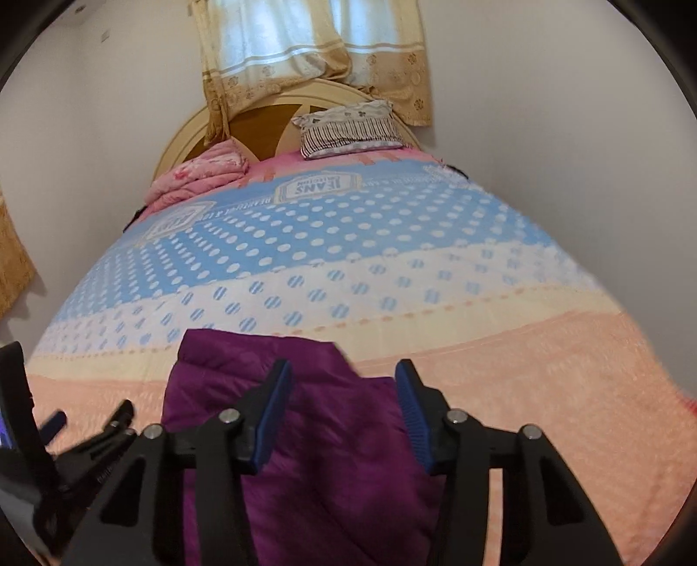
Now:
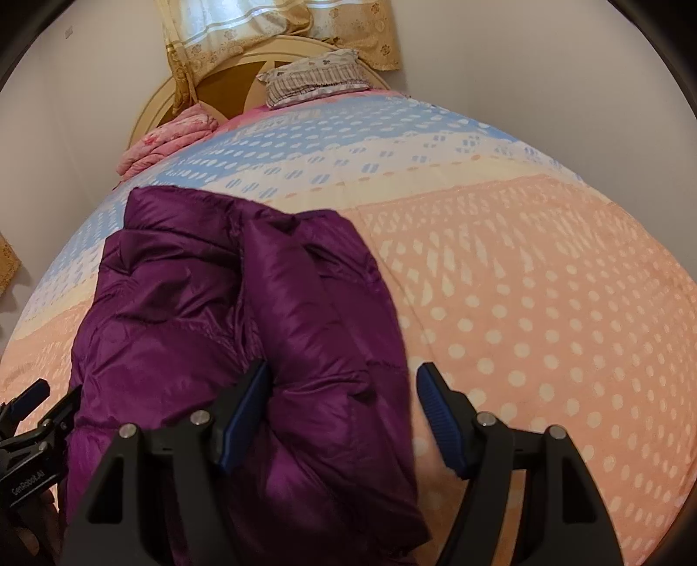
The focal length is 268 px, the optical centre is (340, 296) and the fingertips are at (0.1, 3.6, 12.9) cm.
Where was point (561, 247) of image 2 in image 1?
[570, 399]
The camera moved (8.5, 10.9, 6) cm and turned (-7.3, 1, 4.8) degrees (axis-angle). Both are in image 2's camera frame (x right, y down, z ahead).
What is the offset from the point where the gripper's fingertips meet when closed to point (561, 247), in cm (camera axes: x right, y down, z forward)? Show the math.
In image 1: (570, 399)
Lens distortion: too large to triangulate
Depth by eye: about 16.2 cm
Right of the camera: about 18.3 cm
Down from the camera: about -4.0 cm
From the fingertips = (right, down, depth) - fingertips = (18.3, -4.0, 16.2) - (0.1, 3.6, 12.9) = (18.2, -7.6, 3.3) cm
Between the fingers? no
